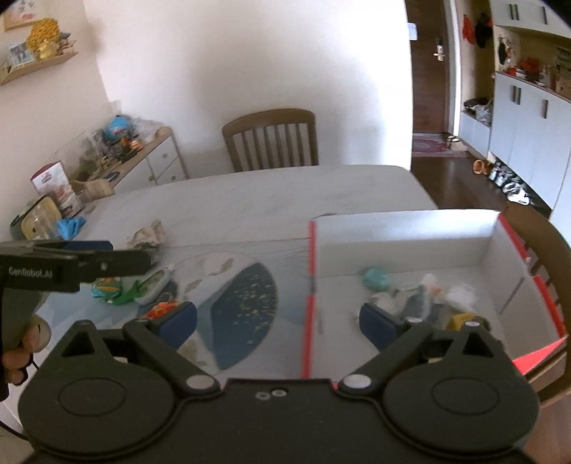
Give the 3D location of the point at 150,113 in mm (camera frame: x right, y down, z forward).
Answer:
(-726, -730, 1228)

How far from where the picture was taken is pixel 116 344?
0.074 m

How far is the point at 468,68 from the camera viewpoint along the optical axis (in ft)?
5.968

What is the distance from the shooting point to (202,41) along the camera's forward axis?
974mm

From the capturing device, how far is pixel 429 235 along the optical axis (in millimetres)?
329

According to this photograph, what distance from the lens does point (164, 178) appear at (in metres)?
1.231

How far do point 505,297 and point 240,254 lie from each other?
1.445 ft

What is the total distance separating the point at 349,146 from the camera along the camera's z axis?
1.310 metres

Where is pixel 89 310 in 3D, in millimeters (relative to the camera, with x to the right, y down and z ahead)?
(-385, 134, 422)

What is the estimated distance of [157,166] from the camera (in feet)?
3.833

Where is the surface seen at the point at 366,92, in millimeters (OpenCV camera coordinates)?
(421, -744, 1107)

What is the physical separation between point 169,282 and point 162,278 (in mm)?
16

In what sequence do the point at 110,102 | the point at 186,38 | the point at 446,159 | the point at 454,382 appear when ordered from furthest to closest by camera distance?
the point at 446,159 > the point at 110,102 > the point at 186,38 > the point at 454,382

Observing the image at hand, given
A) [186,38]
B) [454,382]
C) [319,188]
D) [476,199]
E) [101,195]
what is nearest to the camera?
[454,382]

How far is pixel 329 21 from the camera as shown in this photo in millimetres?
885

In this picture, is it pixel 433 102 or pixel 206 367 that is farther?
pixel 433 102

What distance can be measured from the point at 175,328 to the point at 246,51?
1322mm

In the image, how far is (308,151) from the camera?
1270mm

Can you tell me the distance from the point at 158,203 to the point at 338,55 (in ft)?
3.384

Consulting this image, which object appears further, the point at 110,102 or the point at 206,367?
the point at 110,102

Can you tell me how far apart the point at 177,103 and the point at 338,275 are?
1298 millimetres

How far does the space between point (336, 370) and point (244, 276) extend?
21.7cm
